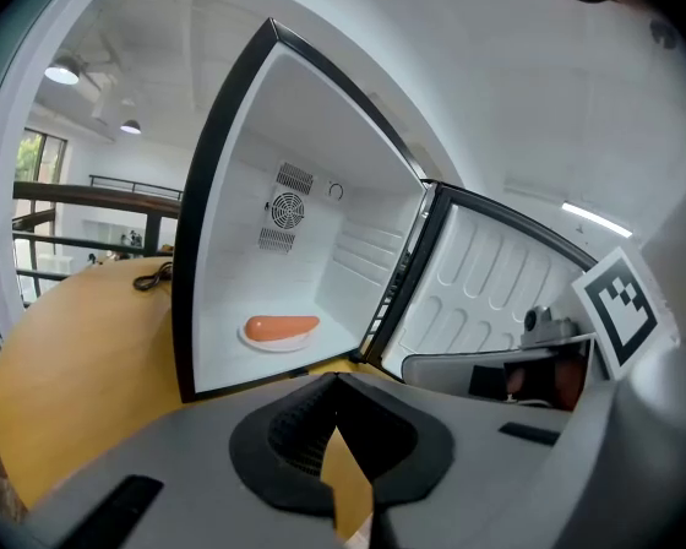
Between the plate near (x=266, y=346) and the sausage near (x=282, y=326), how far is it? Roughly is fine.
Answer: 5 cm.
Let me check the distance from point (x=265, y=344) to point (x=410, y=215). Roughly is fine.
Answer: 41 cm.
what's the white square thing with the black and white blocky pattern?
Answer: a printed marker tag
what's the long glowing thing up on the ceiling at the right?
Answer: a strip light
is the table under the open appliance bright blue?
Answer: no, the table is a yellowish wood color.
